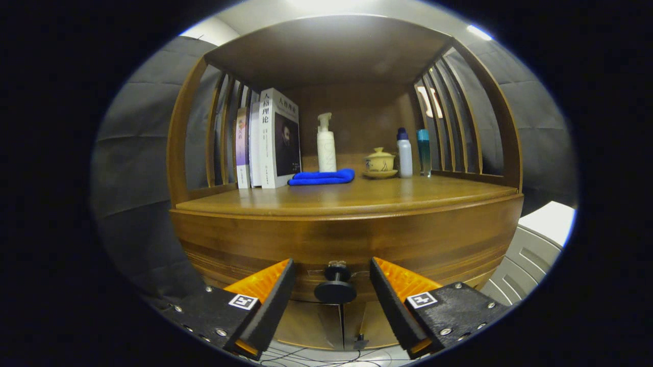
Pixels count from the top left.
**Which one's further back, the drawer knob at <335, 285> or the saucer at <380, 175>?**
The saucer.

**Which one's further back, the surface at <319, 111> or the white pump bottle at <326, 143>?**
The surface at <319, 111>.

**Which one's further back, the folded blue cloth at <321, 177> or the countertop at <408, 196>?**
The folded blue cloth.

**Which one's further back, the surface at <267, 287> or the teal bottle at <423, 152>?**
The teal bottle at <423, 152>.

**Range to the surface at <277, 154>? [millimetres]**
346 mm.

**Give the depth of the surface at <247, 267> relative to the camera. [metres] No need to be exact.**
0.17 m.

